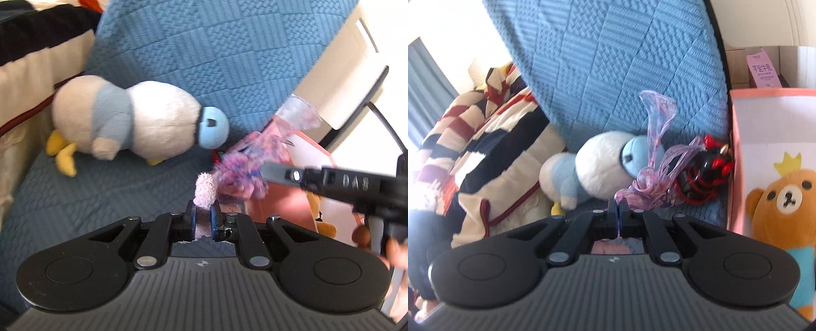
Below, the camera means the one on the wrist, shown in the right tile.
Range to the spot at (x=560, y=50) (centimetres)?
27.9 cm
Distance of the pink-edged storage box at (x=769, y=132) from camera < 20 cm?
no
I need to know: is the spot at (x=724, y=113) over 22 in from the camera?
no
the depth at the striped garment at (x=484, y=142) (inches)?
19.2 in
